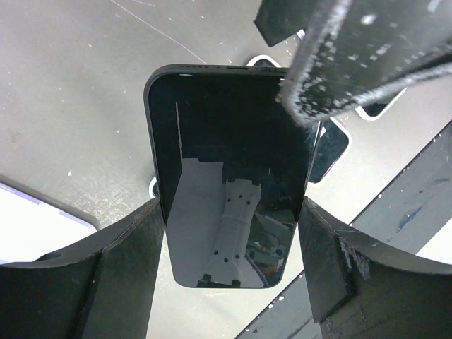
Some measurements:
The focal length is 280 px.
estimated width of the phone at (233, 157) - 7.0 cm.
